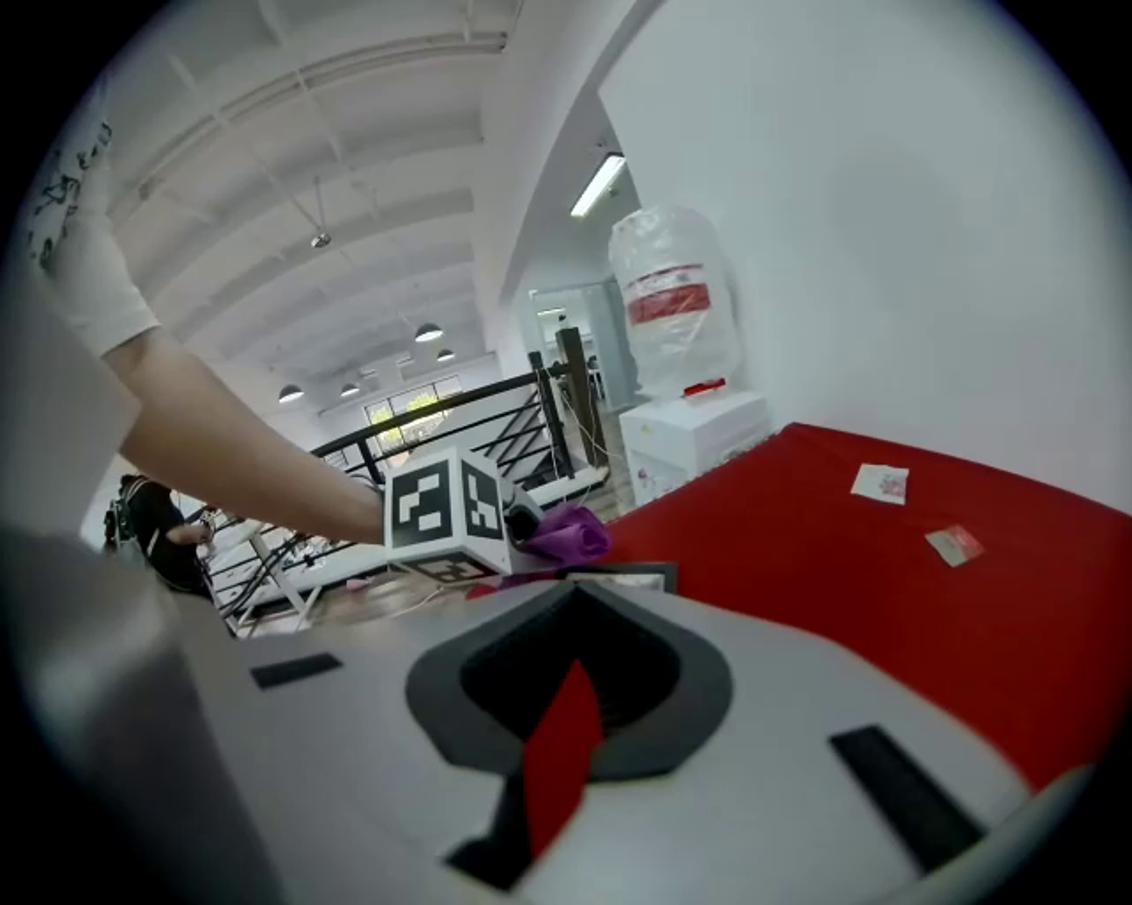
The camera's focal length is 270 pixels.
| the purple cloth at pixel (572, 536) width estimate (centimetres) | 7.2 |
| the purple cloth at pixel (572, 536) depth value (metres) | 0.267 |
